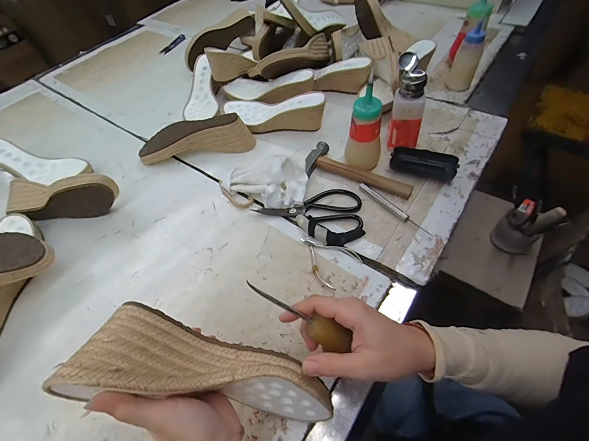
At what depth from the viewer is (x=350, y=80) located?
2.153ft

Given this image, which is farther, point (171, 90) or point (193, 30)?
point (193, 30)

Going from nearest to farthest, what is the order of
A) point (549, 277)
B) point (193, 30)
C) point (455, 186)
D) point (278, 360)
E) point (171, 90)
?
point (278, 360) → point (455, 186) → point (549, 277) → point (171, 90) → point (193, 30)

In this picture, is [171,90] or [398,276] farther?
[171,90]

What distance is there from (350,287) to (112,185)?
42.7 cm

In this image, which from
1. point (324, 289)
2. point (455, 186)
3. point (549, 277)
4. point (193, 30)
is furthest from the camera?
point (193, 30)

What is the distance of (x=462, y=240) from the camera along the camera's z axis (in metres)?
0.712

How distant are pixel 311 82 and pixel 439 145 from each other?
30.7cm

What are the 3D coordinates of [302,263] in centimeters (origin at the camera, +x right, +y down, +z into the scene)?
(1.2, 6.7, 44.6)

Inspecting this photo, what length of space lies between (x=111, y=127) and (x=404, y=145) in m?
0.688

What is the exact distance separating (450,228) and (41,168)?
0.792 m

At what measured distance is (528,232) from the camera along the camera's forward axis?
0.609 m

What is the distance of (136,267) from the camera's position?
466 mm

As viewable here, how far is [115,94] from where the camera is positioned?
0.802 metres

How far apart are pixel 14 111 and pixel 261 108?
728 mm

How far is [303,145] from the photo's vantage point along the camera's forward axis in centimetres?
60.8

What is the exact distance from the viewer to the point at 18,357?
401 mm

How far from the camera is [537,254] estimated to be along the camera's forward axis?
2.237ft

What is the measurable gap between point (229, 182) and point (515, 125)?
1.107 m

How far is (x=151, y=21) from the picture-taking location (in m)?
1.053

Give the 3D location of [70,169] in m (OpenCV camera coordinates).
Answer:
(-0.465, -0.106, 0.595)

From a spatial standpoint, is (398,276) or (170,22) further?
(170,22)

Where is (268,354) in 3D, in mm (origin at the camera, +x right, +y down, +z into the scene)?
(-25, 131, 278)
